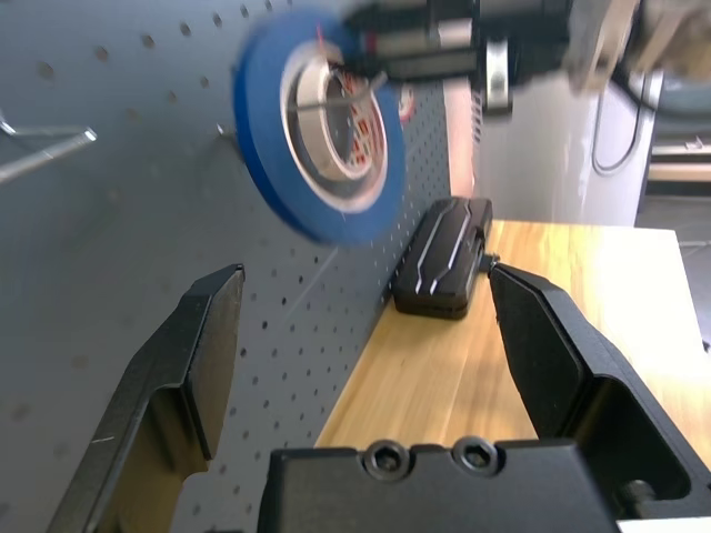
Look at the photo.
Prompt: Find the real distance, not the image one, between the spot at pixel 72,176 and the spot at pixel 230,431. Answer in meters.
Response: My estimate is 0.166 m.

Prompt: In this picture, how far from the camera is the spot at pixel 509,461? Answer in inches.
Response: Approximately 2.4 in.

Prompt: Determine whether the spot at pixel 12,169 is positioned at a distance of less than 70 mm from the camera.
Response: No.

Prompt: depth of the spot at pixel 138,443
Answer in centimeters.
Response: The depth is 7.0 cm.

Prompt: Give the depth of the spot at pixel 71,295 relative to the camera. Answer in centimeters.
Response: 16.4 cm.

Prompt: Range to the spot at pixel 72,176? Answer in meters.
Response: The camera is 0.161 m from the spot at pixel 72,176.

